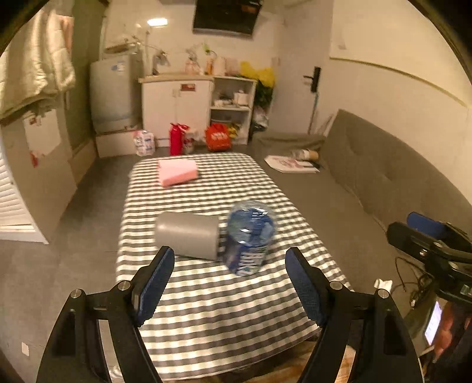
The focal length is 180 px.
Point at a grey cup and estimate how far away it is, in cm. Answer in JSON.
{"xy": [187, 234], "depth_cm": 25.7}
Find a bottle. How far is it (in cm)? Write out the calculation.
Location: (249, 237)
Opposite edges: (226, 233), (271, 243)
Size in pixels = √((271 - 226)² + (243 - 233)²) = 46 px
Real size ≈ 6.1 cm
Distance from the camera = focal length · real size / size in pixels = 180 · 6.1 / 46 = 23.9 cm
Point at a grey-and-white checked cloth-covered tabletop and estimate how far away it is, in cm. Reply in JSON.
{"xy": [206, 309], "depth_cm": 22.6}
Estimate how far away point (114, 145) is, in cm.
155.4
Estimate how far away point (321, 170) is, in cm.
111.6
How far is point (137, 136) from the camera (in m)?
1.557
